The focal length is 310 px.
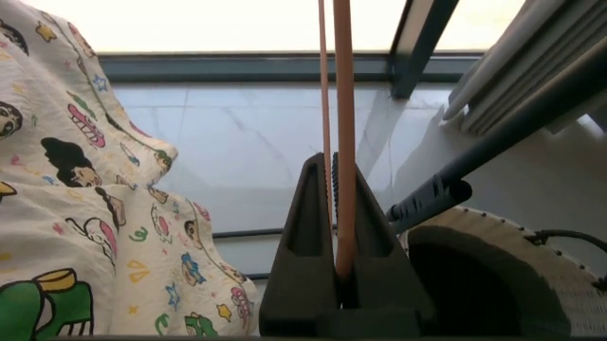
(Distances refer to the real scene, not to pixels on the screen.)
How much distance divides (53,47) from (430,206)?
1.503ft

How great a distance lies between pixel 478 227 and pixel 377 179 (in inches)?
15.20

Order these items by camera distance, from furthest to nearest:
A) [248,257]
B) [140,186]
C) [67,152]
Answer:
[248,257] > [140,186] > [67,152]

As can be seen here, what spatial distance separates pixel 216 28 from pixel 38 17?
0.693m

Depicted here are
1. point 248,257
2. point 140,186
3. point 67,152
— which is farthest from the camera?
point 248,257

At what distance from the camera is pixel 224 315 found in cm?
36.3

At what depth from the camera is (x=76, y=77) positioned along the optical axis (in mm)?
329

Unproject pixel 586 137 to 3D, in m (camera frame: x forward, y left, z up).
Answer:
(1.030, -0.971, 0.112)

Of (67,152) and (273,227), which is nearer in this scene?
(67,152)

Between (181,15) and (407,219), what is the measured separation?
33.03 inches

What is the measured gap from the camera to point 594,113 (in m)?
0.975

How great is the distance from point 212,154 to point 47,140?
0.788m

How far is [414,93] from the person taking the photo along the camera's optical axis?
41.76 inches

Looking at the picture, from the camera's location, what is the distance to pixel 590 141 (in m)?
1.027

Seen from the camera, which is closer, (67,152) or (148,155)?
(67,152)

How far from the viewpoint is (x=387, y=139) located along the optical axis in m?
1.026

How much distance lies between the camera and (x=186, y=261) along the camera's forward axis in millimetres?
367

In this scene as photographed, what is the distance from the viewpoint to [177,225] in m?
0.396

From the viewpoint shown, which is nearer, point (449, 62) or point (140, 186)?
point (140, 186)

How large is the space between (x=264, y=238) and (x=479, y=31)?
95.2 cm

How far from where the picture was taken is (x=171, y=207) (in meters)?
0.400

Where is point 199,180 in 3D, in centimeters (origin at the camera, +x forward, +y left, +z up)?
(100.3, 33.6, -3.2)

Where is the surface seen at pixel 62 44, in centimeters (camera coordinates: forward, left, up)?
(32.0, 25.5, 13.5)
